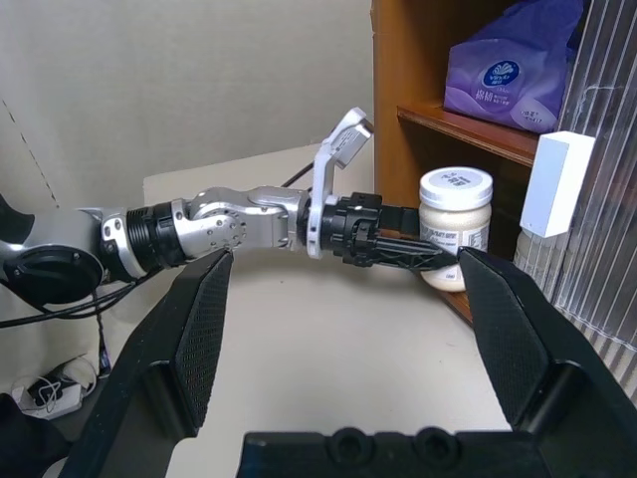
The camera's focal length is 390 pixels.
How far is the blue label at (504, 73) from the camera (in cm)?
27.5
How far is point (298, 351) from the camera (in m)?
0.331
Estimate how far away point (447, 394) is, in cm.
27.9
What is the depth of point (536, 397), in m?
0.072
